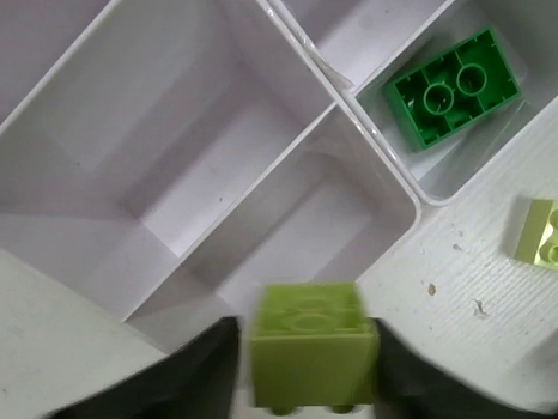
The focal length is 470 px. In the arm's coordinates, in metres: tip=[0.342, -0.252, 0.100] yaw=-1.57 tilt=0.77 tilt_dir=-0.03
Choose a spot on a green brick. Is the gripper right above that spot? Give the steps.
Green brick: pixel (311, 334)
Spot straight below the gripper: (298, 326)
Offset right in the image ≈ 0.004 m
Offset up in the image ≈ 0.006 m
Image right, in the arm's axes = (cos(yaw), sin(yaw)) = (cos(-1.57), sin(-1.57)) = (0.001, -1.000)
Image up, in the arm's axes = (-sin(yaw), cos(yaw)) = (1.000, 0.001)
Move = offset right · image right + offset up · image up = 0.004 · (0.001, -1.000) + 0.006 · (1.000, 0.001) = (0.006, -0.004) m
New position = tip + move = (0.342, -0.252) + (0.006, -0.004) = (0.348, -0.256) m
Length of the move = √(0.006² + (-0.004)²) = 0.007 m
Lined up (within 0.02 m)? 0.007 < 0.02, so yes
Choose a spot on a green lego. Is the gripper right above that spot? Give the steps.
Green lego: pixel (466, 83)
Spot straight below the gripper: (298, 326)
Offset right in the image ≈ 0.073 m
Offset up in the image ≈ 0.092 m
Image right, in the arm's axes = (cos(yaw), sin(yaw)) = (cos(-1.57), sin(-1.57)) = (0.001, -1.000)
Image up, in the arm's axes = (-sin(yaw), cos(yaw)) = (1.000, 0.001)
Move = offset right · image right + offset up · image up = 0.073 · (0.001, -1.000) + 0.092 · (1.000, 0.001) = (0.092, -0.073) m
New position = tip + move = (0.342, -0.252) + (0.092, -0.073) = (0.434, -0.325) m
Length of the move = √(0.092² + (-0.073)²) = 0.117 m
Lined up (within 0.02 m)? 0.117 ≥ 0.02, so no
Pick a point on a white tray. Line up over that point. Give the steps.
White tray: pixel (189, 164)
Spot straight below the gripper: (298, 326)
Offset right in the image ≈ -0.052 m
Offset up in the image ≈ 0.060 m
Image right, in the arm's axes = (cos(yaw), sin(yaw)) = (cos(-1.57), sin(-1.57)) = (0.001, -1.000)
Image up, in the arm's axes = (-sin(yaw), cos(yaw)) = (1.000, 0.001)
Move = offset right · image right + offset up · image up = -0.052 · (0.001, -1.000) + 0.060 · (1.000, 0.001) = (0.060, 0.052) m
New position = tip + move = (0.342, -0.252) + (0.060, 0.052) = (0.402, -0.200) m
Length of the move = √(0.060² + 0.052²) = 0.079 m
Lined up before moving (within 0.02 m)? 0.079 ≥ 0.02, so no
